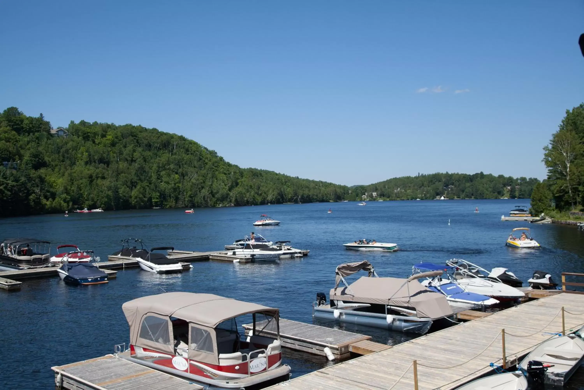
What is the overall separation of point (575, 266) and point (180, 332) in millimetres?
39835

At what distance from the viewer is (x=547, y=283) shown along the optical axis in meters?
32.0

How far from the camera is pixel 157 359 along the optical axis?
55.4ft

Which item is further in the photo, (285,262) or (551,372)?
(285,262)

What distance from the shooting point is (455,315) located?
80.2 feet

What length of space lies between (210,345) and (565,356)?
462 inches

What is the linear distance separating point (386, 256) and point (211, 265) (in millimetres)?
19469

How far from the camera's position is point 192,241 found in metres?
76.2

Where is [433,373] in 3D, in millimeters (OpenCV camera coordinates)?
(4428, 5560, 15375)

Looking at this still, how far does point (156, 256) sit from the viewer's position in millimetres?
46062

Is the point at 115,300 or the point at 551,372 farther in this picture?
the point at 115,300

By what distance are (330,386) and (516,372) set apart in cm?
540

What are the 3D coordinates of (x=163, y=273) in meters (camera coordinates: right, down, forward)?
(-11.77, 7.15, 45.00)

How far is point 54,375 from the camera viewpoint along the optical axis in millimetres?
18688

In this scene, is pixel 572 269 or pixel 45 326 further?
pixel 572 269

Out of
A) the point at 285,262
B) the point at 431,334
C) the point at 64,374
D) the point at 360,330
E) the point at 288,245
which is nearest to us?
the point at 64,374

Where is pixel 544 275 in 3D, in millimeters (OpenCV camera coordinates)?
(16727, 5318, 32562)

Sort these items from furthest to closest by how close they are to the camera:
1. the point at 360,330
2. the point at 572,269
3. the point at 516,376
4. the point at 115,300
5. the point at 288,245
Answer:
the point at 288,245
the point at 572,269
the point at 115,300
the point at 360,330
the point at 516,376

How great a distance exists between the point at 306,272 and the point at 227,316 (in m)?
29.6

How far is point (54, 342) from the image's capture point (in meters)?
23.2

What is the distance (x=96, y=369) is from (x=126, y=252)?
35689 mm

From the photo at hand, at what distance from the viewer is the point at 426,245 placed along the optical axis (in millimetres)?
66188

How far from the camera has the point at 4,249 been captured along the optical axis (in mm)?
48531
